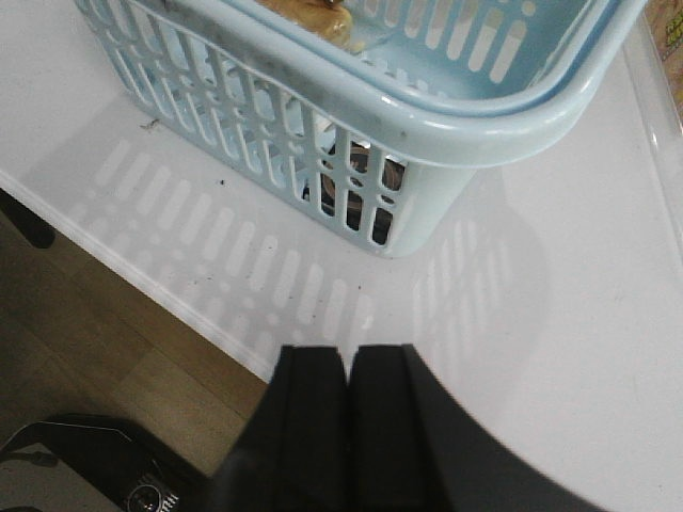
<question>depth from camera for pixel <656, 276></question>
<answer>372 millimeters</answer>
<question>distance from camera to pixel <210, 361>?</question>
<answer>1135 millimeters</answer>
<question>Find the distance between pixel <201, 473> and the camera.</question>
<answer>1042 millimeters</answer>
<question>Where along the depth axis is pixel <132, 254>, counting from the camera?</question>
<answer>357 millimeters</answer>
